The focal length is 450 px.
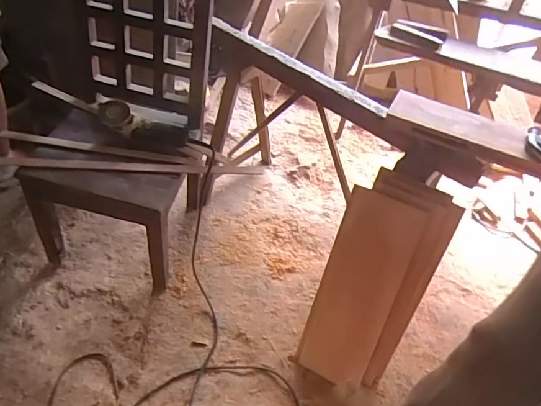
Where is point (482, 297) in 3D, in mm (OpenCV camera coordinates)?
(772, 344, 1618)

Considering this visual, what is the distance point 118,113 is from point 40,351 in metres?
0.775

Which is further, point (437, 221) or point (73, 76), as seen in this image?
point (73, 76)

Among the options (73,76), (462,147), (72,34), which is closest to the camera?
(462,147)

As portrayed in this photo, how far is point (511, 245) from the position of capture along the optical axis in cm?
183.4

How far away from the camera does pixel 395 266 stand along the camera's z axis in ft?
4.189

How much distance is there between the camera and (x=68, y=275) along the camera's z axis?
159.0 centimetres

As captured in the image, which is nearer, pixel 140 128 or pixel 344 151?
pixel 140 128

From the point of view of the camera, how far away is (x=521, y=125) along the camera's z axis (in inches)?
93.13

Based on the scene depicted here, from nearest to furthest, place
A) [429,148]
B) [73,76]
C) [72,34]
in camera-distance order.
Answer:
[429,148] → [72,34] → [73,76]

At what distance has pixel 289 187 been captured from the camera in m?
2.045

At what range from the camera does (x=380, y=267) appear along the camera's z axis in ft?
4.208

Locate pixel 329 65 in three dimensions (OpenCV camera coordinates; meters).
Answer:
(0.331, -0.777, 2.516)

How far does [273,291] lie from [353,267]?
1.450 feet

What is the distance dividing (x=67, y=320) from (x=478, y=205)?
1757 mm

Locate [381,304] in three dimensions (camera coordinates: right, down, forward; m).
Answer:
(0.324, 0.297, 1.301)

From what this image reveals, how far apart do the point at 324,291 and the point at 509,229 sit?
1.071m

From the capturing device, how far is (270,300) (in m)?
1.609

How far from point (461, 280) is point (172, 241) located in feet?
3.710

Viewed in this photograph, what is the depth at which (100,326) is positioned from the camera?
1.487 metres

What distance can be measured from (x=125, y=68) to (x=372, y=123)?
2.680 feet

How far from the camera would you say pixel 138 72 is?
4.811 feet

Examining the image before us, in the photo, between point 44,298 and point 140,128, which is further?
point 44,298
